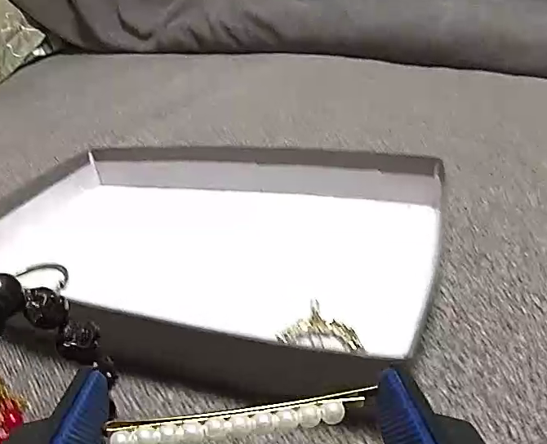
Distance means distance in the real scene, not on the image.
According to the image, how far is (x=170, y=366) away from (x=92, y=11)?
1.029m

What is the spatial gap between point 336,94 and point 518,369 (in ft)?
1.572

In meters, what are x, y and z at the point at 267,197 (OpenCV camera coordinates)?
(-0.004, -0.018, 0.364)

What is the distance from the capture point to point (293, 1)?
2.874ft

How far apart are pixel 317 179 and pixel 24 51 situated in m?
0.981

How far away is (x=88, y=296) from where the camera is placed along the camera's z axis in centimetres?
27.3

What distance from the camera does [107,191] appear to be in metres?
0.410

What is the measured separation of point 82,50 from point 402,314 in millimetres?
1078

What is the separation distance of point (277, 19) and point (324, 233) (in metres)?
0.657

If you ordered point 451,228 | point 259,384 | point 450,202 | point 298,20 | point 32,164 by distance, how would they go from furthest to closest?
point 298,20, point 32,164, point 450,202, point 451,228, point 259,384

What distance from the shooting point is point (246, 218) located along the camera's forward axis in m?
0.340

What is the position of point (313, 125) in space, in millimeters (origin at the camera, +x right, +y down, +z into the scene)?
(42, -102, 524)

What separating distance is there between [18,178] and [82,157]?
0.344 ft

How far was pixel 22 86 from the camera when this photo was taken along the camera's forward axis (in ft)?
2.875

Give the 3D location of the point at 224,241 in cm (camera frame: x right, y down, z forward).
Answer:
(-3.1, 1.2, 31.6)

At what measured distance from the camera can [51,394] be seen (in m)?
0.207

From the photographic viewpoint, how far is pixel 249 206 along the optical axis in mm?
353

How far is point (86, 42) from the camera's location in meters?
1.041

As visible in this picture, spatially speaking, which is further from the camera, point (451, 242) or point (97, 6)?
point (97, 6)

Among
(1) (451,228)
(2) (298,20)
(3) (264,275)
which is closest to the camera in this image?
(3) (264,275)

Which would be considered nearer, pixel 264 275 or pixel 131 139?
pixel 264 275

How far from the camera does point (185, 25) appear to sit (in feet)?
3.040

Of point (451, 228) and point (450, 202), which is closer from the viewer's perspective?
point (451, 228)
